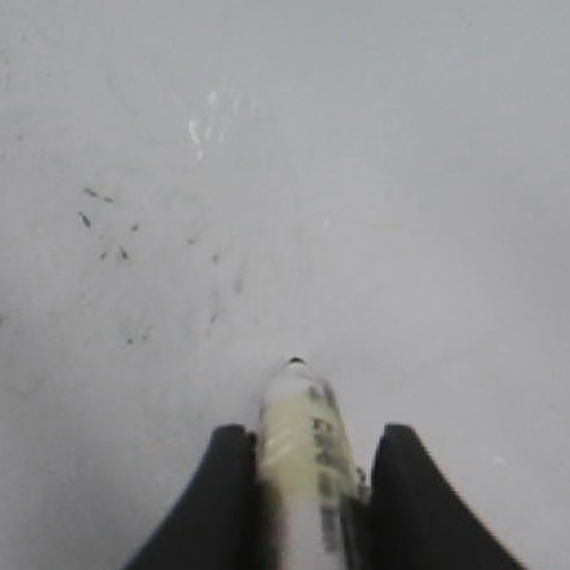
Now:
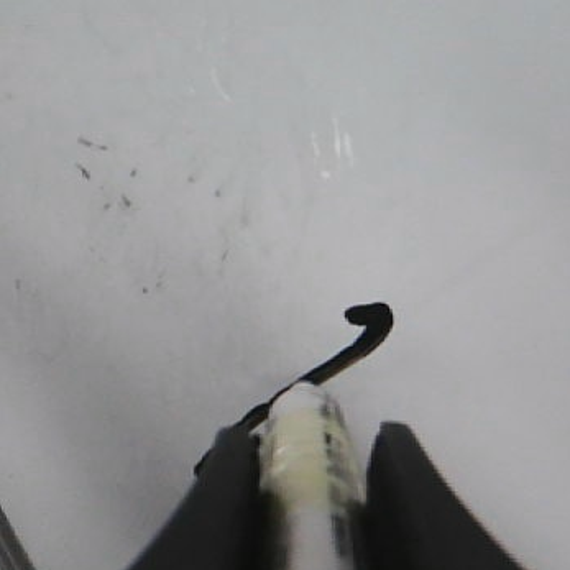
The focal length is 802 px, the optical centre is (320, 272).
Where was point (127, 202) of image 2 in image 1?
[124, 255]
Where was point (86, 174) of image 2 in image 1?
[87, 223]
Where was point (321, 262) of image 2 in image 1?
[306, 335]
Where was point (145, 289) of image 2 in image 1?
[130, 340]
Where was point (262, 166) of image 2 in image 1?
[260, 239]
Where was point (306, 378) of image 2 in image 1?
hidden
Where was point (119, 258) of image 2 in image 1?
[108, 307]
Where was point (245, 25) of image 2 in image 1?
[260, 108]
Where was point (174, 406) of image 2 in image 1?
[144, 457]
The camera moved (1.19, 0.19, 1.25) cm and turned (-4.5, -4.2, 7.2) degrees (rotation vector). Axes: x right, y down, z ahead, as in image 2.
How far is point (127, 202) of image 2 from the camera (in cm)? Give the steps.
Same point in image 1: (124, 255)
Lens distortion: small
With the camera's turn undone = (124, 255) rotated by (4.5, 4.2, -7.2) degrees = (180, 213)
Disparity in x = 180 - 127 = 53 px
Pixels from centre = 180 - 320 = -140 px
Depth = (focal length * move right - pixels from centre * move ahead) / disparity = (802 * 1.19 - (-140) * 1.25) / 53 = (954.38 - (-175)) / 53 = 1129.38 / 53 = 21.3 cm
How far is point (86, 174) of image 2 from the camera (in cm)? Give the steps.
Same point in image 1: (87, 223)
Lens distortion: small
With the camera's turn undone = (87, 223) rotated by (4.5, 4.2, -7.2) degrees = (140, 187)
Disparity in x = 140 - 86 = 54 px
Pixels from centre = 140 - 320 = -180 px
Depth = (focal length * move right - pixels from centre * move ahead) / disparity = (802 * 1.19 - (-180) * 1.25) / 54 = (954.38 - (-225)) / 54 = 1179.38 / 54 = 21.8 cm
